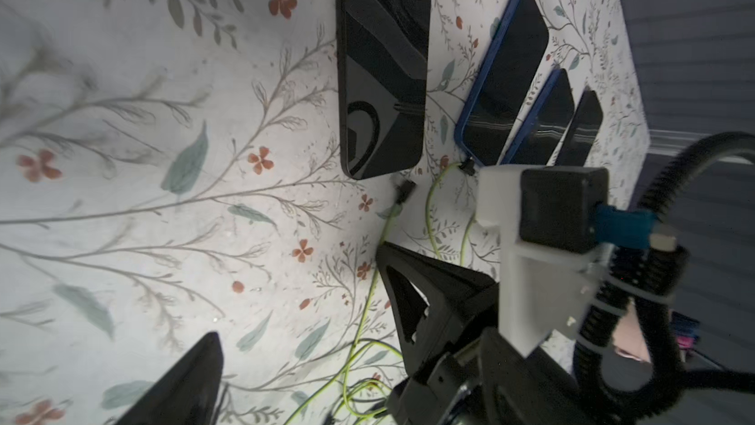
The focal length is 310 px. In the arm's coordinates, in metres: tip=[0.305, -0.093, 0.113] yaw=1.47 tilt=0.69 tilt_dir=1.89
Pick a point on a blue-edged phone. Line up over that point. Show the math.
Blue-edged phone: at (535, 141)
Where the gripper would land: (245, 240)
Error right in the image ≈ 0.318 m
Error up in the image ≈ 0.030 m
Image right, in the arm's axes = (cos(yaw), sin(yaw)) = (cos(1.47), sin(1.47)) = (0.101, 0.995)
Image up, in the arm's axes = (-sin(yaw), cos(yaw)) = (-0.995, 0.101)
Move = error right × image right + error up × image up = 0.318 × (0.101, 0.995) + 0.030 × (-0.995, 0.101) = (0.002, 0.319) m
New position = tip + move = (0.305, -0.093) + (0.002, 0.319) = (0.307, 0.226) m
Distance to move = √(0.002² + 0.319²) = 0.319 m
Lined up already (within 0.02 m)? 0.319 ≥ 0.02, so no
